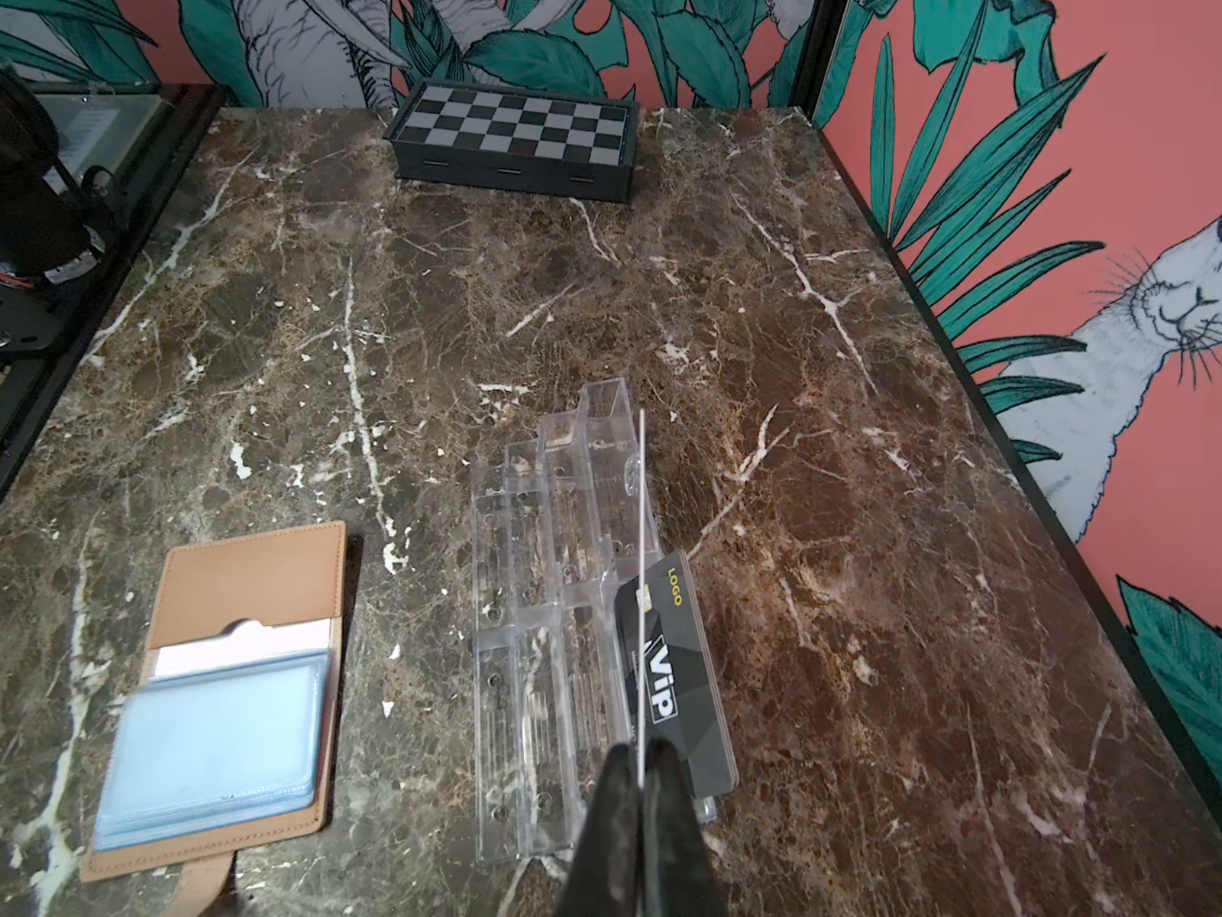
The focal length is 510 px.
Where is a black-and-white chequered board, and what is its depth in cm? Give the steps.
Pixel: (500, 122)
Edge pixels: (412, 112), (622, 136)
Size in pixels = √((622 - 412)² + (136 - 112)²) = 211 px
Physical size ≈ 22.2 cm
Depth = focal length × physical size / size in pixels = 510 × 22.2 / 211 = 53.7 cm
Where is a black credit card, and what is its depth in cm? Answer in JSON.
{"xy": [683, 704], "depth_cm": 20.1}
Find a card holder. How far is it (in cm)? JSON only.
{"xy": [215, 753], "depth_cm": 26.0}
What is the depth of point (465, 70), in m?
0.631
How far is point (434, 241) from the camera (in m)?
0.492
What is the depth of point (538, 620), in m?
0.314
